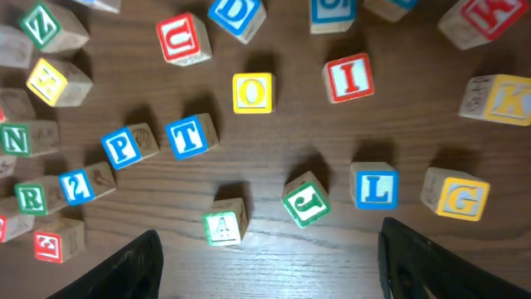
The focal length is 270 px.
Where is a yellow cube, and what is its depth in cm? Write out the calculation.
Position in the image: (251, 83)
Opposite edges: (253, 73), (253, 113)
Apparent span = 113 - 73 = 40 px
Real span ≈ 3.0 cm
Distance from the camera = focal length * real span / apparent span = 270 * 3.0 / 40 = 20.2 cm
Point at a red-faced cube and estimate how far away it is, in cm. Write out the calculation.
Position in the image: (347, 73)
Opposite edges: (325, 84), (371, 72)
Apparent span = sqrt((371 - 325)^2 + (84 - 72)^2) = 48 px
Real span ≈ 3.2 cm
Distance from the camera = focal length * real span / apparent span = 270 * 3.2 / 48 = 18.0 cm
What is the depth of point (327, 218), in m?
0.244
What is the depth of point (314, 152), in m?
0.235
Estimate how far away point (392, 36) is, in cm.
21.0
